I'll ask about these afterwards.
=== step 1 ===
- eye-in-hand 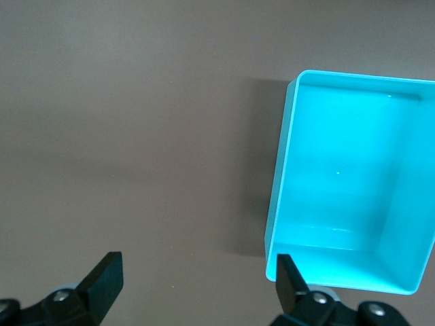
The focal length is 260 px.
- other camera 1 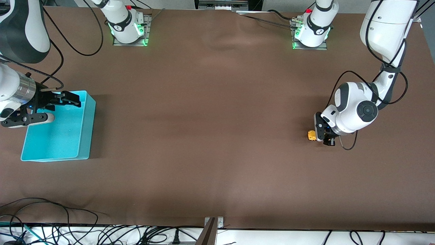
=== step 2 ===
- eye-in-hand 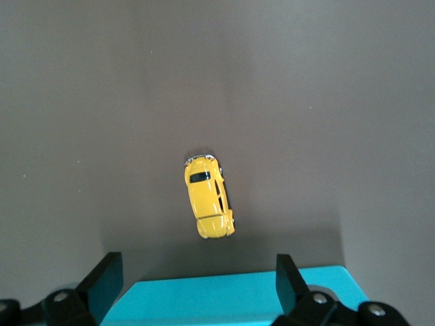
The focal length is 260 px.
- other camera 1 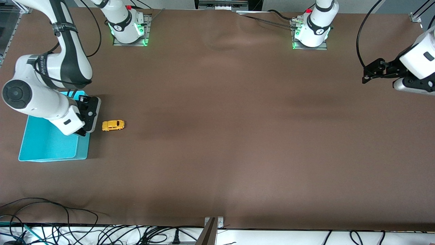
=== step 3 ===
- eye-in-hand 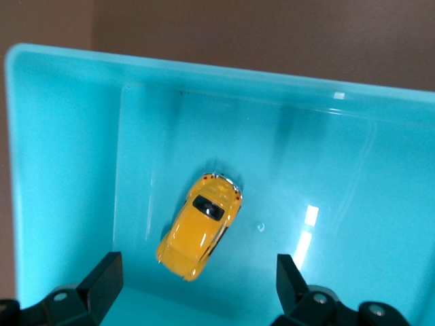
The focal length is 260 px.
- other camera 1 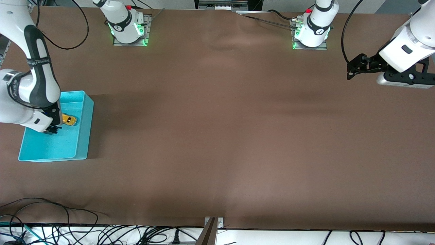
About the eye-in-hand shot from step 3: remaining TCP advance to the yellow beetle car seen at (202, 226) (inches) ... 2
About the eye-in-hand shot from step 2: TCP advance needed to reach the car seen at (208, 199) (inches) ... 6
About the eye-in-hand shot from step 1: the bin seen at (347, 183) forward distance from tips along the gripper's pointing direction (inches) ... 12
